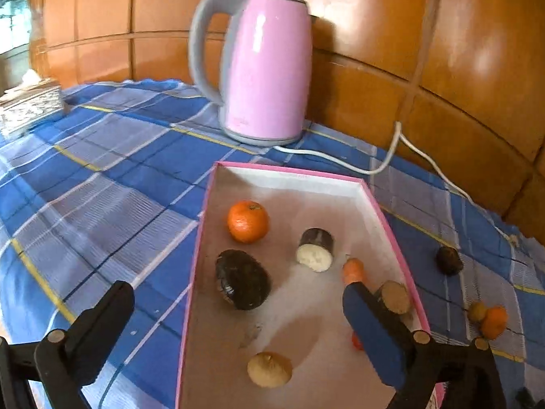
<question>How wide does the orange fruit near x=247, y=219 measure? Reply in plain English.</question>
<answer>From the image, the width of the orange fruit near x=247, y=219 is estimated at 1.5 inches.</answer>
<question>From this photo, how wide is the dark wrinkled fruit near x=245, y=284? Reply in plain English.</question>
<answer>The width of the dark wrinkled fruit near x=245, y=284 is 1.9 inches.</answer>
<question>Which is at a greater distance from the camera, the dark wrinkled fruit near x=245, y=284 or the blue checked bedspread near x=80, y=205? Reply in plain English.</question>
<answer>Of the dark wrinkled fruit near x=245, y=284 and the blue checked bedspread, the one with the larger depth is the blue checked bedspread.</answer>
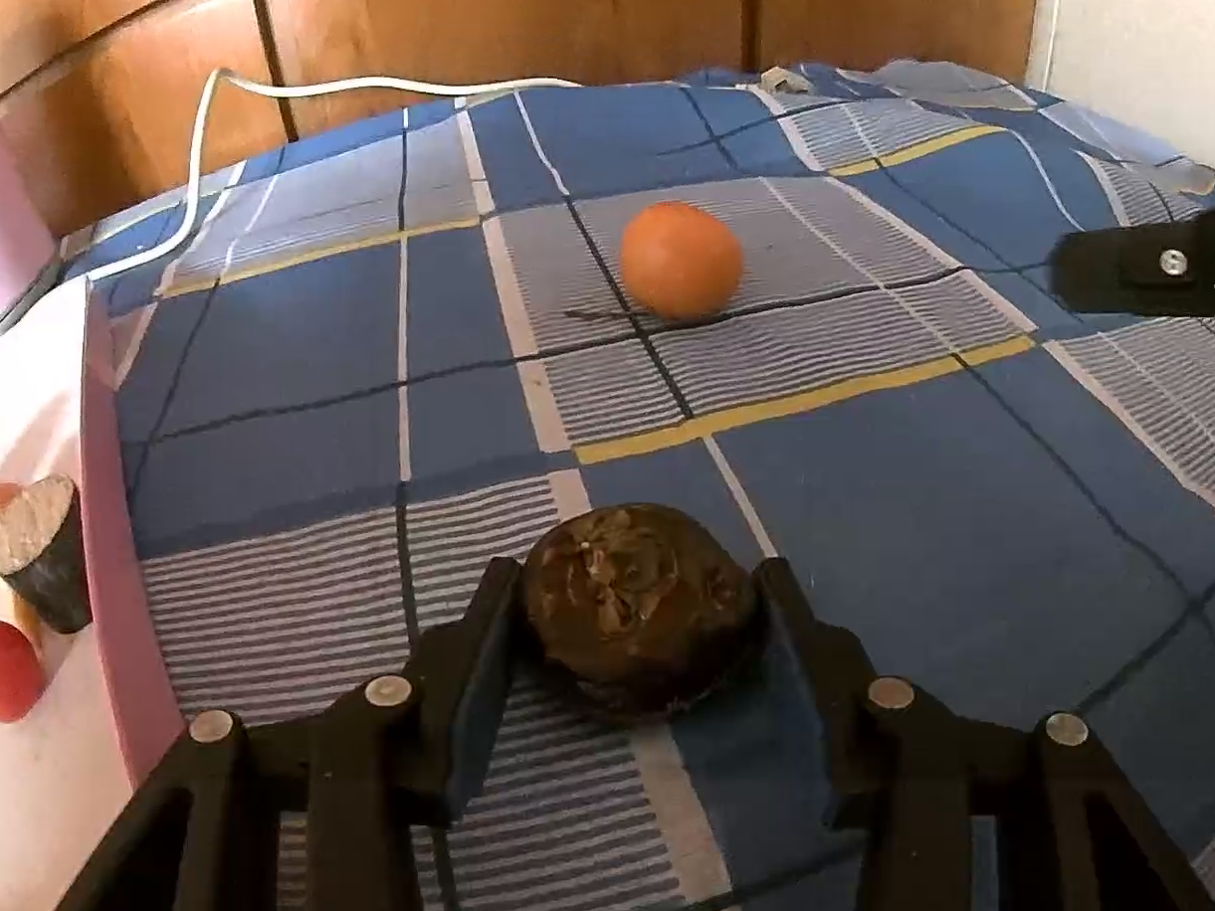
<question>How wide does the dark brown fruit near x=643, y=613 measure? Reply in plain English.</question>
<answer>From the image, the width of the dark brown fruit near x=643, y=613 is estimated at 1.4 inches.</answer>
